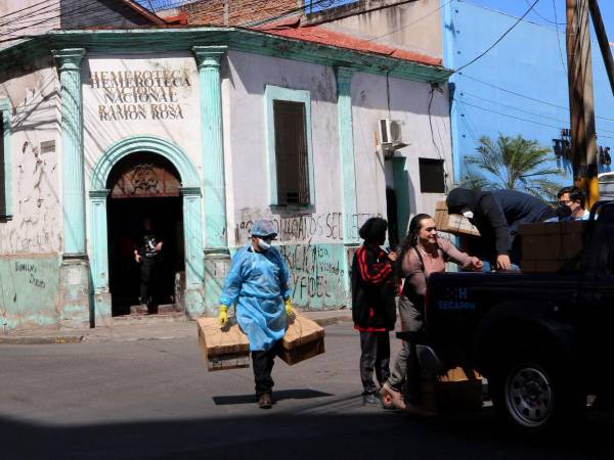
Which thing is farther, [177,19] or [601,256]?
[177,19]

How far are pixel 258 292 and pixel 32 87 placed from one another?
11514 mm

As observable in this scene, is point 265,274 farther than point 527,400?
Yes

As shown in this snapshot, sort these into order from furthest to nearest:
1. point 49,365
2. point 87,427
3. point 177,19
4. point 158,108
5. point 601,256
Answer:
point 177,19 > point 158,108 > point 49,365 > point 87,427 > point 601,256

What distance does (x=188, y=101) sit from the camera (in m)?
17.8

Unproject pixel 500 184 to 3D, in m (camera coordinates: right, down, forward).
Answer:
(5.16, -1.21, 24.11)

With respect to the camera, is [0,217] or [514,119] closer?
[0,217]

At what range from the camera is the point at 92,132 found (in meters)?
17.4

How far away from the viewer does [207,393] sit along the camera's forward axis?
9.47m

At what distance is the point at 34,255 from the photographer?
1798 centimetres

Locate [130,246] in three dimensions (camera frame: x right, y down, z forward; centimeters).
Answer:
(-370, 35, 1898)

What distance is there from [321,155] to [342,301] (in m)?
3.20

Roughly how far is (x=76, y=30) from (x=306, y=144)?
523 cm

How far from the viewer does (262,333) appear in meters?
8.26

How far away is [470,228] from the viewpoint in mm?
8922

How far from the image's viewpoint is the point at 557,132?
27.1m

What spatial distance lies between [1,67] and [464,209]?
1295cm

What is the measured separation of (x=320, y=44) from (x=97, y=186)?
570cm

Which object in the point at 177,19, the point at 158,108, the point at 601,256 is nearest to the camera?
the point at 601,256

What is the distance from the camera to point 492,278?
6938 mm

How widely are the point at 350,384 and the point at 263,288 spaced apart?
215cm

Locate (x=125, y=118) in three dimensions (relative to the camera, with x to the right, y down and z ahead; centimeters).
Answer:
(-352, -217, 1755)

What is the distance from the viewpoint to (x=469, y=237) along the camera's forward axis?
9.63 meters
